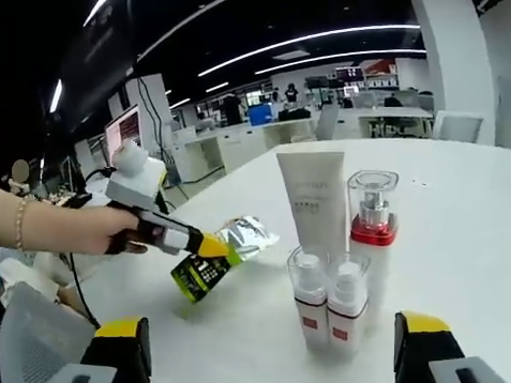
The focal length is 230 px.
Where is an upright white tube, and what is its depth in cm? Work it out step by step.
Position in the image: (317, 205)
Edge pixels: (290, 207), (345, 205)
Span in the image = √((345 - 290)² + (207 - 205)²) = 55 px
Actual span ≈ 5.0 cm
Depth = focal length · actual span / span in the image = 230 · 5.0 / 55 = 20.9 cm
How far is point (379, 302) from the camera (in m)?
0.20
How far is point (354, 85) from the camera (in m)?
4.28
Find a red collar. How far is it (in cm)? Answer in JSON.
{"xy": [373, 233], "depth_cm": 16.5}
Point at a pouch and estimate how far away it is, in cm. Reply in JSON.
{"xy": [207, 272], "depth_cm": 29.8}
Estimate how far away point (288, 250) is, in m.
0.39
